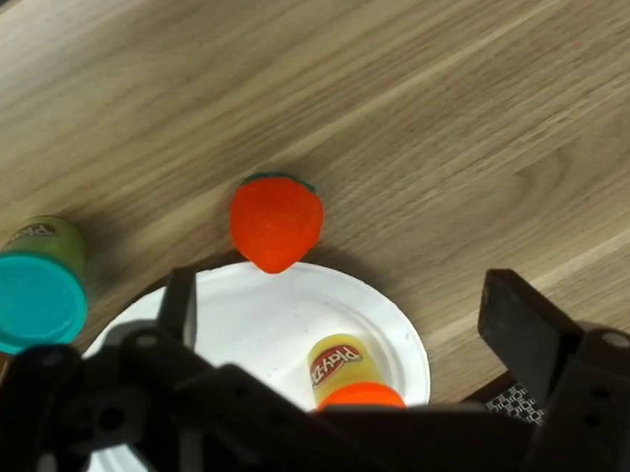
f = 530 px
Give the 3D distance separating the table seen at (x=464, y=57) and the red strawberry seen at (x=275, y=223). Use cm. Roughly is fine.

approximately 13 cm

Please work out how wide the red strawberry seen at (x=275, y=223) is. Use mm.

approximately 45 mm

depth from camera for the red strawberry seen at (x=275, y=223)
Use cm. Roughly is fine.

approximately 24 cm

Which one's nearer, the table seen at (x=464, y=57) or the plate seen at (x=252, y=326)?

the table

